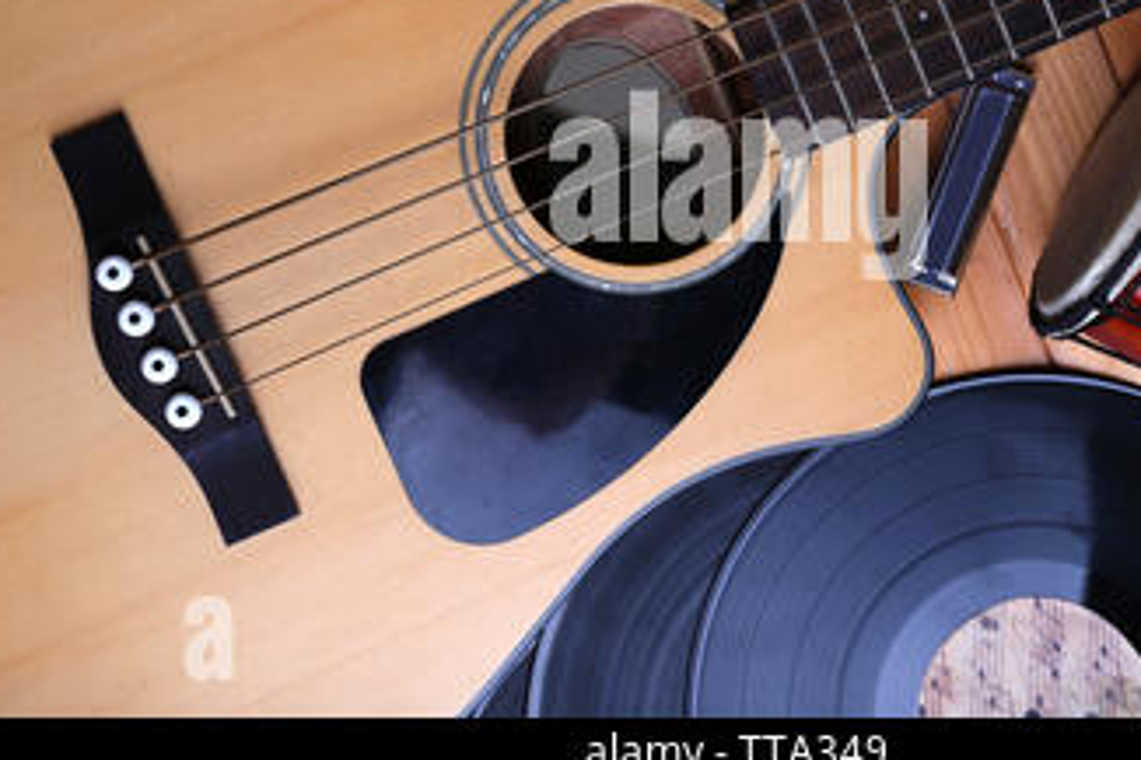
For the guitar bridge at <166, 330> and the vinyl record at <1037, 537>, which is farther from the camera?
The vinyl record.
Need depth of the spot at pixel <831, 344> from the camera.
25 in.
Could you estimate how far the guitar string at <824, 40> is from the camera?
24 in.
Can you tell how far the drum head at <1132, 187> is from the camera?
26 in.
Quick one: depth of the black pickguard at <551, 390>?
25 in.
